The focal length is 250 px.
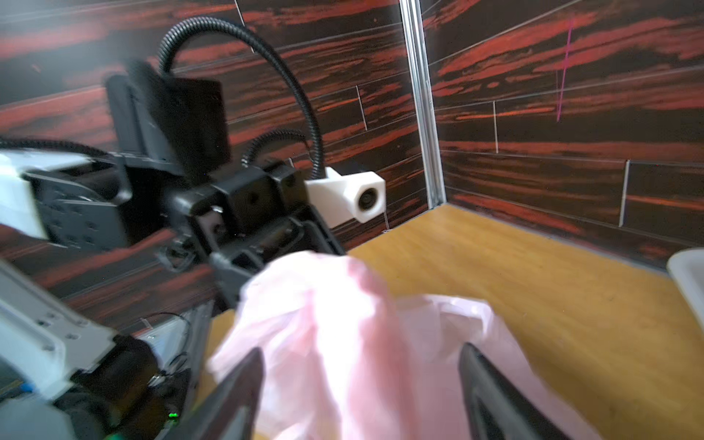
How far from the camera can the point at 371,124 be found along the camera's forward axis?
2.315 feet

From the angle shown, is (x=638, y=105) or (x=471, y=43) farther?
(x=471, y=43)

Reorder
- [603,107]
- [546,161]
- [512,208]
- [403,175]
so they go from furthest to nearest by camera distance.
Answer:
[403,175] → [512,208] → [546,161] → [603,107]

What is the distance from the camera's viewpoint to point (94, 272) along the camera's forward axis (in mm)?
538

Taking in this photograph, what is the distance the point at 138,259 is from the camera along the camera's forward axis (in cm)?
56.4

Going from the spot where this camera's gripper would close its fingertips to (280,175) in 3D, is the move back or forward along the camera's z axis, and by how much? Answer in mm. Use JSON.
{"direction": "forward", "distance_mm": 56}

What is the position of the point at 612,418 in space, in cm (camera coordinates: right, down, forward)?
(25.4, 19.0, 24.6)

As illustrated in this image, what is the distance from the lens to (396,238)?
2.218ft

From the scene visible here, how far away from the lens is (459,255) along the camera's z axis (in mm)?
536

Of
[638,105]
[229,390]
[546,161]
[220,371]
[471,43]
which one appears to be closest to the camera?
[229,390]

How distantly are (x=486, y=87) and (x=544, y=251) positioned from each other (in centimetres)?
34.8

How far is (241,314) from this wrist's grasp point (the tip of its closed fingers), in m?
0.05

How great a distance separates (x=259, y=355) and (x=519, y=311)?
416 millimetres

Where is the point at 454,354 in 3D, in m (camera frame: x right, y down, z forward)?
(0.092, 0.125, 0.240)

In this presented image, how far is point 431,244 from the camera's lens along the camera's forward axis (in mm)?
603

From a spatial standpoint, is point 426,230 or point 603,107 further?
point 426,230

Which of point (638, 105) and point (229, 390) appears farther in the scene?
point (638, 105)

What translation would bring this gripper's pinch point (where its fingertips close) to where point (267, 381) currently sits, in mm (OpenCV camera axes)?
(-36, 11, 4)

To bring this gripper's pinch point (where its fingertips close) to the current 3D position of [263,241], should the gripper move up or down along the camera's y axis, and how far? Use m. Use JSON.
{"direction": "up", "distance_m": 0.037}

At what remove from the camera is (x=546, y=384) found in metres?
0.29

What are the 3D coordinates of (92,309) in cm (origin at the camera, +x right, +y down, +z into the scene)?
(-60.1, 19.4, 55.3)

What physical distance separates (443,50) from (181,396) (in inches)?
33.96

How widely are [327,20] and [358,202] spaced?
58.9cm

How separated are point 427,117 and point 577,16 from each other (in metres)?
0.39

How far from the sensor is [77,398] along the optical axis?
27.6 centimetres

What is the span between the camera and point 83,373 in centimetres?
28.1

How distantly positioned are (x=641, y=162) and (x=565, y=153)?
0.10m
